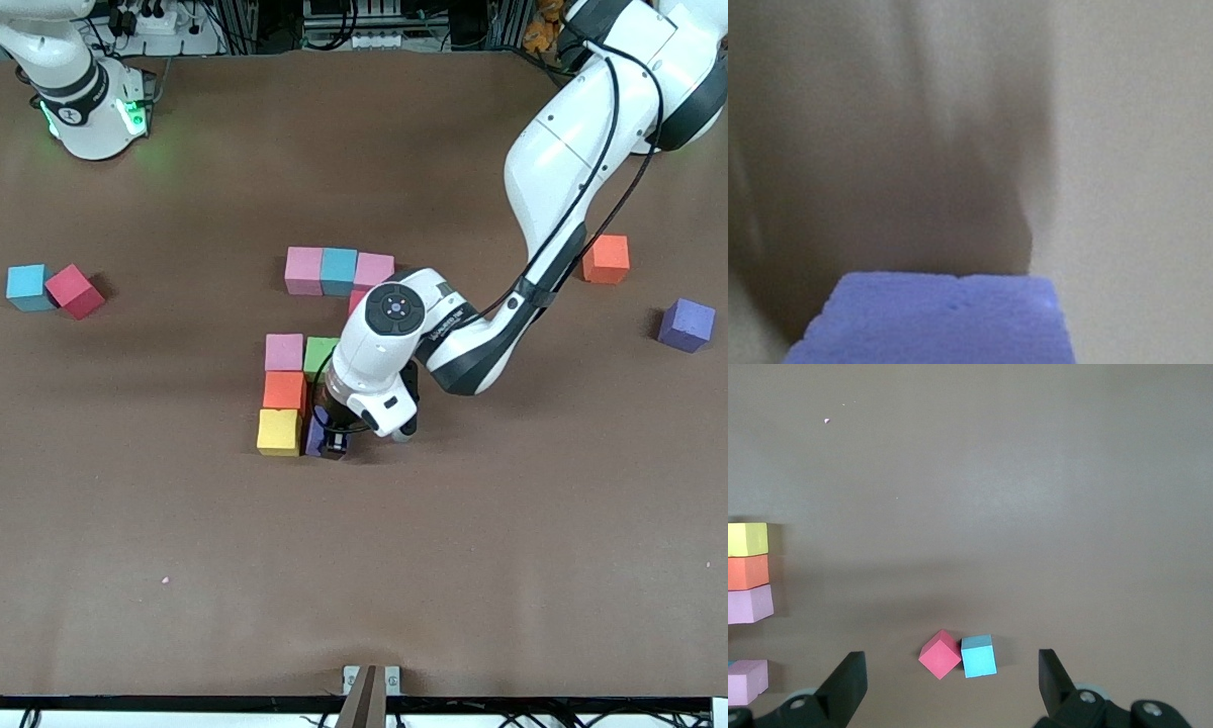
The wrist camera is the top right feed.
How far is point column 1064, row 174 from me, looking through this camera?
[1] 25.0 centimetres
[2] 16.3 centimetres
2
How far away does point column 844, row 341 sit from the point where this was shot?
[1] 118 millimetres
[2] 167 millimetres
1
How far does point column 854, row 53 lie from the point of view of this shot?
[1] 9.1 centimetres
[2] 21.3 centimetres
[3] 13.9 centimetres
3
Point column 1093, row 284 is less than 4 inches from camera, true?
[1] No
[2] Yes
1
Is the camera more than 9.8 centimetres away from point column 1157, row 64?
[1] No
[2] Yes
2
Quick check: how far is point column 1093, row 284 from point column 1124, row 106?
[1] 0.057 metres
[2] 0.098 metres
1
